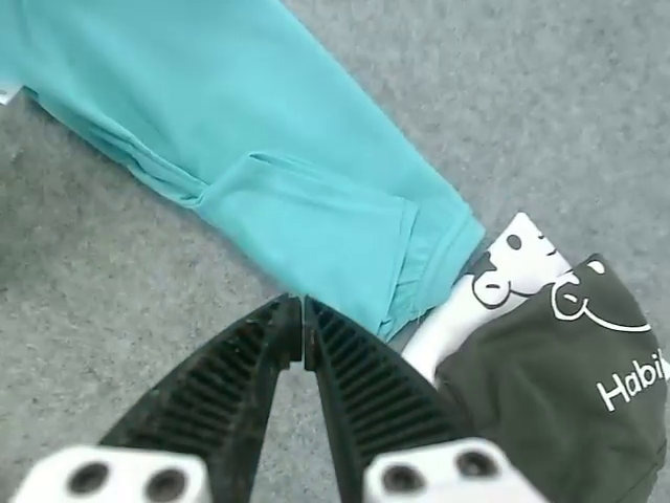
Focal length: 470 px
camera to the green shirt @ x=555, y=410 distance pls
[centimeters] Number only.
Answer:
30.0
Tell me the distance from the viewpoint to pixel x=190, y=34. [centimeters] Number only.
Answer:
28.7
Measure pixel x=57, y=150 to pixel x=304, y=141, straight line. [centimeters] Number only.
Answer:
14.3
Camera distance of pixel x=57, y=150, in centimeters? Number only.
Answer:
27.4
